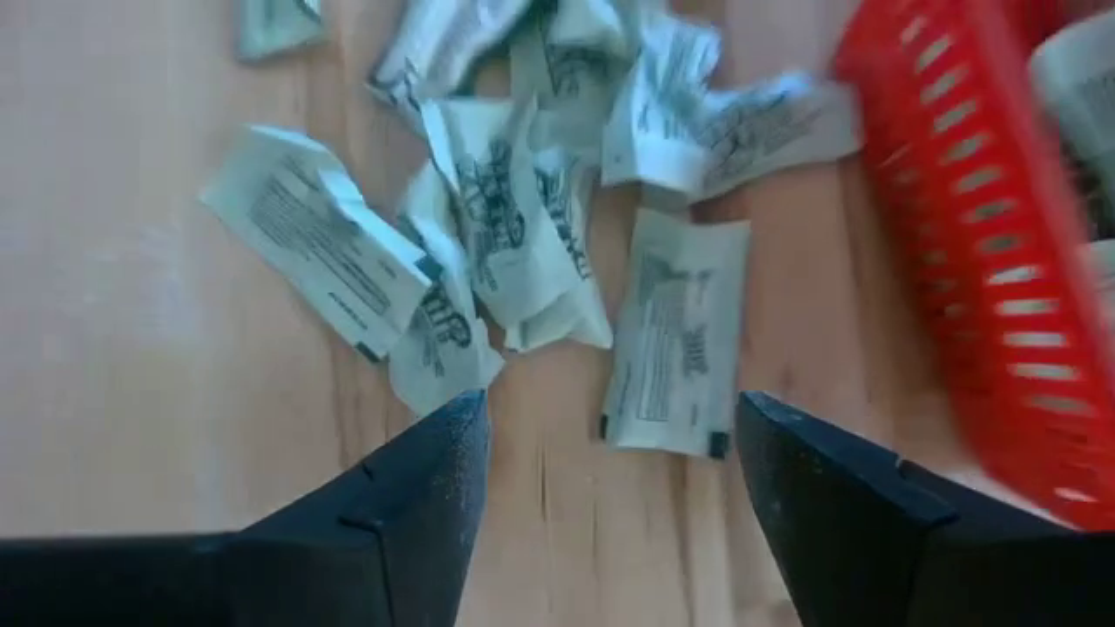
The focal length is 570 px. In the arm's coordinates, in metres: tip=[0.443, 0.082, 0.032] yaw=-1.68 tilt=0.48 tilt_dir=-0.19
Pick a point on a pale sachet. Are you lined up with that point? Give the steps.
Pale sachet: pixel (671, 389)
Spot straight below the gripper: (600, 404)
Offset right in the image ≈ 0.019 m
Offset up in the image ≈ 0.004 m
Image right, in the arm's axes = (cos(yaw), sin(yaw)) = (cos(-1.68), sin(-1.68)) = (-0.109, -0.994)
Image up, in the arm's axes = (-sin(yaw), cos(yaw)) = (0.994, -0.109)
Move = offset right * image right + offset up * image up = 0.019 * (-0.109, -0.994) + 0.004 * (0.994, -0.109) = (0.002, -0.019) m
Target = tip + move = (0.443, 0.082) + (0.002, -0.019) = (0.445, 0.063) m
Distance to move = sqrt(0.002^2 + (-0.019)^2) = 0.019 m
Lined up (within 0.02 m)? 0.019 < 0.02, so yes
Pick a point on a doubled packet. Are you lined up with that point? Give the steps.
Doubled packet: pixel (478, 129)
Spot straight below the gripper: (600, 404)
Offset right in the image ≈ -0.032 m
Offset up in the image ≈ 0.068 m
Image right, in the arm's axes = (cos(yaw), sin(yaw)) = (cos(-1.68), sin(-1.68)) = (-0.109, -0.994)
Image up, in the arm's axes = (-sin(yaw), cos(yaw)) = (0.994, -0.109)
Move = offset right * image right + offset up * image up = -0.032 * (-0.109, -0.994) + 0.068 * (0.994, -0.109) = (0.071, 0.024) m
Target = tip + move = (0.443, 0.082) + (0.071, 0.024) = (0.514, 0.106) m
Distance to move = sqrt(0.071^2 + 0.024^2) = 0.075 m
Lined up (within 0.02 m)? 0.075 >= 0.02, so no
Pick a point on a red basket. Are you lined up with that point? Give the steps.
Red basket: pixel (962, 155)
Spot straight below the gripper: (600, 404)
Offset right in the image ≈ 0.075 m
Offset up in the image ≈ 0.053 m
Image right, in the arm's axes = (cos(yaw), sin(yaw)) = (cos(-1.68), sin(-1.68)) = (-0.109, -0.994)
Image up, in the arm's axes = (-sin(yaw), cos(yaw)) = (0.994, -0.109)
Move = offset right * image right + offset up * image up = 0.075 * (-0.109, -0.994) + 0.053 * (0.994, -0.109) = (0.045, -0.080) m
Target = tip + move = (0.443, 0.082) + (0.045, -0.080) = (0.488, 0.002) m
Distance to move = sqrt(0.045^2 + (-0.080)^2) = 0.092 m
Lined up (within 0.02 m)? 0.092 >= 0.02, so no
